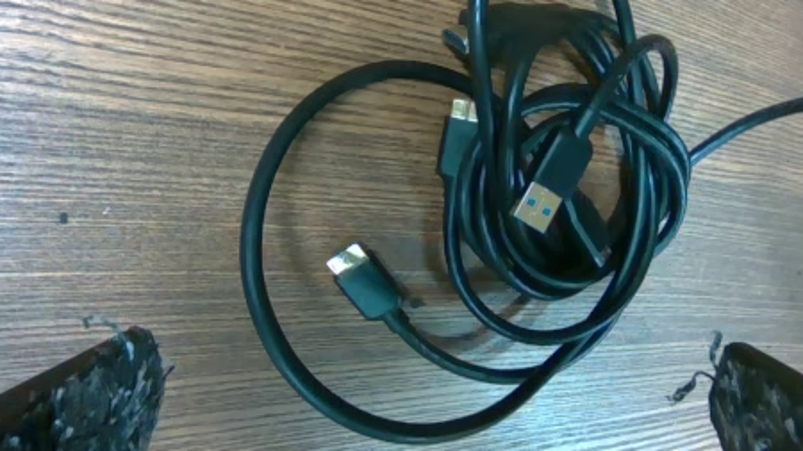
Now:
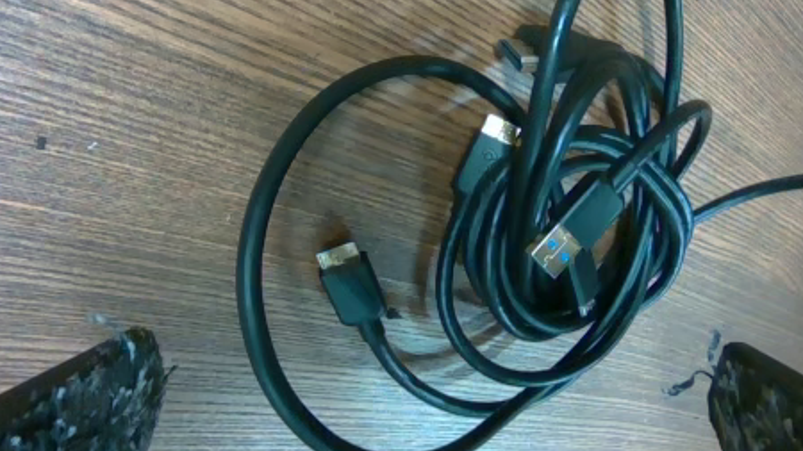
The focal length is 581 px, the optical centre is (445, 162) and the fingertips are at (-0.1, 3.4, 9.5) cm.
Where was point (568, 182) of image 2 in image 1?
[539, 142]
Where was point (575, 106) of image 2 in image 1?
[517, 69]
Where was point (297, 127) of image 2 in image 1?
[271, 150]
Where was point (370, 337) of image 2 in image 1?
[396, 327]
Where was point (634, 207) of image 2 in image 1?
[627, 153]
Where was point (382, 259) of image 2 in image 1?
[392, 254]
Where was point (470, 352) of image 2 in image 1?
[494, 320]
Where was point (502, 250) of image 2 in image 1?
[499, 221]
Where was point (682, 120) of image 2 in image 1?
[633, 57]
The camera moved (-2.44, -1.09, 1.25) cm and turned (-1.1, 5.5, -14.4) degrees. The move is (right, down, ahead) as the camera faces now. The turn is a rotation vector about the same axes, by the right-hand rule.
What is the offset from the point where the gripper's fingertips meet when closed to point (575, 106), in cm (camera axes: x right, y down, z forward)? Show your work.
Same point in image 1: (517, 69)
Lens distortion: small
Without the rotation = (517, 69) rotated by (1.1, -5.5, 14.4) degrees = (484, 72)
Disparity in x = 484 - 575 = -91 px
Pixels from centre = 484 - 445 = 39 px
Depth = (focal length · move right - pixels from centre · move ahead) / disparity = (581 · (-2.44) - 39 · 1.25) / (-91) = (-1417.64 - 48.75) / (-91) = -1466.39 / (-91) = 16.1 cm
Right of the camera = (x - centre x) · depth / focal length = (575 - 445) · 16.1 / 581 = 3.6 cm
Down from the camera = (y - centre y) · depth / focal length = (106 - 162) · 16.1 / 581 = -1.6 cm
Offset = (right, down, depth) - fingertips = (3.6, -1.6, 16.1) - (-0.1, 3.4, 9.5) = (3.7, -5.0, 6.6) cm
Between the fingers? no
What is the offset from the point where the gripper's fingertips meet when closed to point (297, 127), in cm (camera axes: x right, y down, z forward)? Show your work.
Same point in image 1: (271, 150)
Lens distortion: small
Without the rotation = (271, 150) rotated by (1.1, -5.5, 14.4) degrees = (219, 87)
Disparity in x = 219 - 297 = -78 px
Pixels from centre = 219 - 445 = -226 px
Depth = (focal length · move right - pixels from centre · move ahead) / disparity = (581 · (-2.44) - (-226) · 1.25) / (-78) = (-1417.64 - (-282.5)) / (-78) = -1135.14 / (-78) = 14.6 cm
Right of the camera = (x - centre x) · depth / focal length = (297 - 445) · 14.6 / 581 = -3.7 cm
Down from the camera = (y - centre y) · depth / focal length = (127 - 162) · 14.6 / 581 = -0.9 cm
Offset = (right, down, depth) - fingertips = (-3.7, -0.9, 14.6) - (-0.1, 3.4, 9.5) = (-3.6, -4.3, 5.1) cm
Between the fingers? no
